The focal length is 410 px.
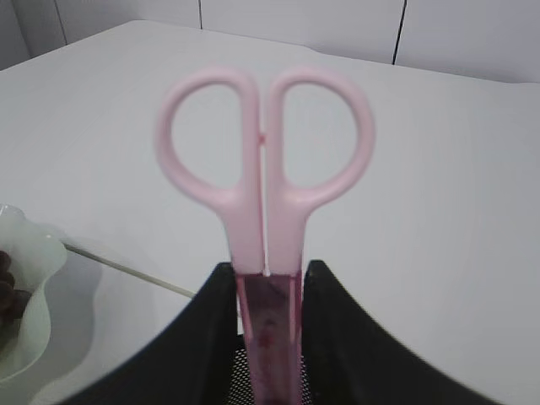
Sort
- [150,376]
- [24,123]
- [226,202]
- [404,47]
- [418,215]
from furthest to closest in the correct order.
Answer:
1. [404,47]
2. [24,123]
3. [418,215]
4. [226,202]
5. [150,376]

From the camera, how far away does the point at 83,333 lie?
29.5 centimetres

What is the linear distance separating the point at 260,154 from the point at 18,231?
0.284 metres

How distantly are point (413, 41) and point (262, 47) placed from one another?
0.272 m

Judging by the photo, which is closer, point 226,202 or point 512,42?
point 226,202

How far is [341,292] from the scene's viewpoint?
9.7cm

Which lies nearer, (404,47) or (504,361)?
(504,361)

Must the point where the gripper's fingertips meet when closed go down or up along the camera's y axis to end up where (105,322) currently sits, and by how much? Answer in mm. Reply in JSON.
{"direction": "down", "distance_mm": 73}

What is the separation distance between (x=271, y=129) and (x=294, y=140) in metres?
0.420

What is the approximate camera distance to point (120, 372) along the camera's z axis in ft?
0.224

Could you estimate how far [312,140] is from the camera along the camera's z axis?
51.5 centimetres

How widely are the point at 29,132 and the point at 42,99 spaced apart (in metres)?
0.096

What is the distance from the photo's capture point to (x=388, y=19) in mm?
714

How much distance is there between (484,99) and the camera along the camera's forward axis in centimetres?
61.4

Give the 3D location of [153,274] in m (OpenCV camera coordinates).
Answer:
(-0.097, 0.072, 0.339)

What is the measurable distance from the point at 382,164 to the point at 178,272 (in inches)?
10.21

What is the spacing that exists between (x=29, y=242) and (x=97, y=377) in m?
0.110

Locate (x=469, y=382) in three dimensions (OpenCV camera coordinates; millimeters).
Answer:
(128, 126, 269)

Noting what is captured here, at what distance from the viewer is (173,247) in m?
0.364

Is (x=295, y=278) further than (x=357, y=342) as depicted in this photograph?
Yes

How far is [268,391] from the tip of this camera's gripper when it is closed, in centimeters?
3.7

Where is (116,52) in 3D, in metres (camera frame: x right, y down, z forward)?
(-0.282, -0.244, 0.757)

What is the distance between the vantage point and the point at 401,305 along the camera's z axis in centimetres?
31.6

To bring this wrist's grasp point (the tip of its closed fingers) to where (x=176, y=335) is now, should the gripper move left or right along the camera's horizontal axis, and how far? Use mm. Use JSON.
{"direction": "left", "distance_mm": 17}

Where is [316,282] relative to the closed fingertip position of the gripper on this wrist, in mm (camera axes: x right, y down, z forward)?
(12, -2, -19)

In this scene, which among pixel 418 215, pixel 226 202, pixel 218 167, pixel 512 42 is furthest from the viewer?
pixel 512 42

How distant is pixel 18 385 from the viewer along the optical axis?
0.264 meters
